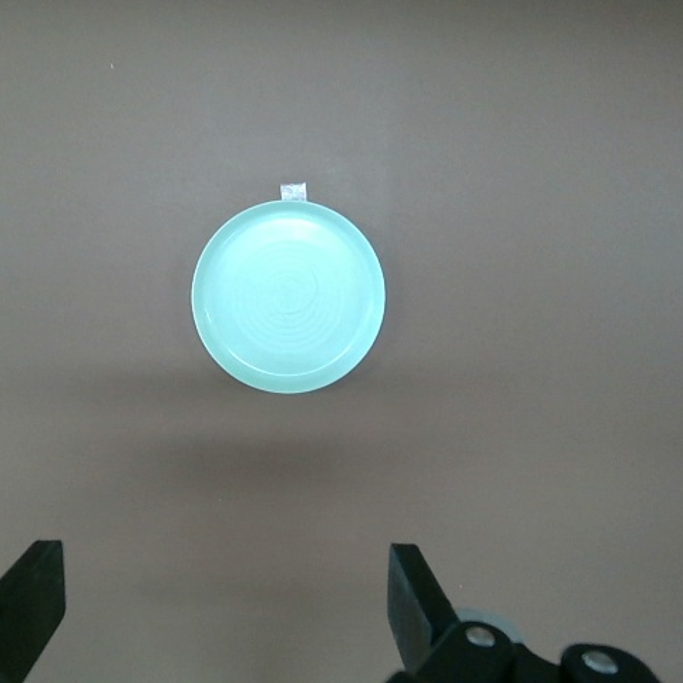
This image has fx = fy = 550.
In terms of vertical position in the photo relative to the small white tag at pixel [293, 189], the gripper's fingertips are further down.
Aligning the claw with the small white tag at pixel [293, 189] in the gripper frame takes 4 cm right and 18 cm up.
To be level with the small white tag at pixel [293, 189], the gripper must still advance 38 cm.
